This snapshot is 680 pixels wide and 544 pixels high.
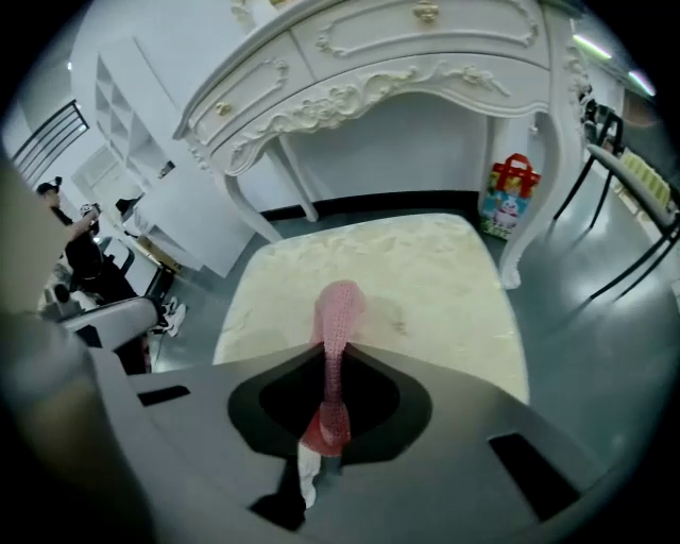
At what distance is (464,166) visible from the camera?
512 mm

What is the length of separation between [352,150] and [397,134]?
21.3 centimetres

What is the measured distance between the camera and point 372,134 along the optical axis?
0.550 m

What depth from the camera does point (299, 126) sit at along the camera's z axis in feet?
0.853

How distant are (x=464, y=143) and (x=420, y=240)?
680mm

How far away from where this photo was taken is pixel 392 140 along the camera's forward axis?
547mm

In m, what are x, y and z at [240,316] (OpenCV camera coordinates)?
(-0.125, 0.063, 0.183)

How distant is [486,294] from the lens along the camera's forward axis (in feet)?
0.347

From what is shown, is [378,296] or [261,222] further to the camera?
[261,222]

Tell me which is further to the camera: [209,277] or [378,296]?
[209,277]

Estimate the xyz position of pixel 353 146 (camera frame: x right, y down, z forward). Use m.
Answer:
(0.068, -0.541, 0.617)

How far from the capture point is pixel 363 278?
154 mm

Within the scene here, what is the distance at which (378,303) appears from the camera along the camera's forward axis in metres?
0.135

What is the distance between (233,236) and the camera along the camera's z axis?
1068mm

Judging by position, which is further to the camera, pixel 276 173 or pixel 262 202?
pixel 262 202

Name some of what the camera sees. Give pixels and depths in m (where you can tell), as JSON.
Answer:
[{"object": "white dressing table", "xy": [404, 64]}, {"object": "pink cloth", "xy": [338, 318], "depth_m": 0.100}]

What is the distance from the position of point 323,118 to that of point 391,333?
356 millimetres

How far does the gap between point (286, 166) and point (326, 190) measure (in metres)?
0.263
